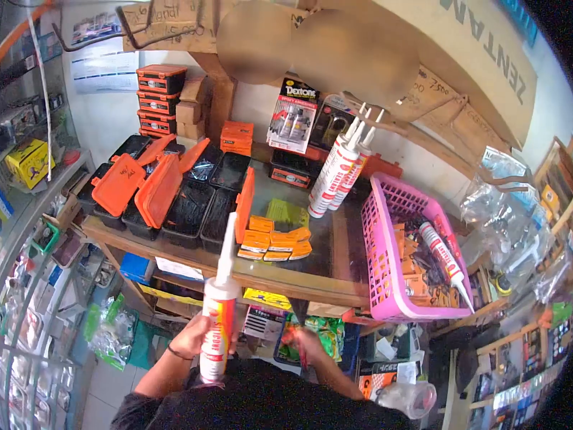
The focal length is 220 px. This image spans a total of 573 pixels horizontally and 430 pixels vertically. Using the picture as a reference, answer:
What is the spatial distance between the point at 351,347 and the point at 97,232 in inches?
39.40

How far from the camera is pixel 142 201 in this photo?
31.4cm

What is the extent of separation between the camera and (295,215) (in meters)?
0.913

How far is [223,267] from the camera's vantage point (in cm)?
29.1

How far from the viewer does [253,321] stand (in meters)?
0.801

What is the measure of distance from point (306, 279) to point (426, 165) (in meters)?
0.572

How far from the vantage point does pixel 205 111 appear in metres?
0.514

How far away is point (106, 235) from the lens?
40.4 centimetres

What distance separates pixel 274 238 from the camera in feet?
1.407

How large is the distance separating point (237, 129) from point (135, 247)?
40.8 centimetres

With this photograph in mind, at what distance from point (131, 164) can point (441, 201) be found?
3.273 ft

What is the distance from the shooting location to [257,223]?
1.453ft

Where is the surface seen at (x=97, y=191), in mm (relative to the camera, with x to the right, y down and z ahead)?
(-365, -49, 311)

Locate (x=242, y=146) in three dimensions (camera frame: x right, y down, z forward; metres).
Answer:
(-0.117, -0.189, 0.573)

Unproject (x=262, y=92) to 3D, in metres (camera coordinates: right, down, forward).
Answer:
(-0.053, -0.328, 0.521)

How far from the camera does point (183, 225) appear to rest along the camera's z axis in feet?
1.421

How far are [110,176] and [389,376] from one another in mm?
1154
